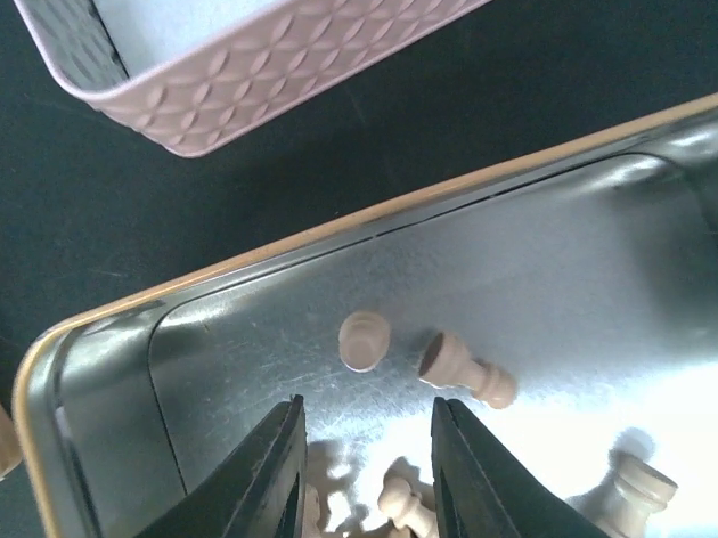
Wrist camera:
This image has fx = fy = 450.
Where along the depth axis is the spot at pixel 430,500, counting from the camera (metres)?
roughly 0.14 metres

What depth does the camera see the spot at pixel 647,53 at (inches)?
roughly 6 inches

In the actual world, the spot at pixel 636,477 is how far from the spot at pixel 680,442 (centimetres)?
roughly 2 centimetres

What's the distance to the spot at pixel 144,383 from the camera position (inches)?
roughly 6 inches

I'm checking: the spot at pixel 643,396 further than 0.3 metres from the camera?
no

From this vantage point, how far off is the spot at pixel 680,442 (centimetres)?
roughly 13 centimetres

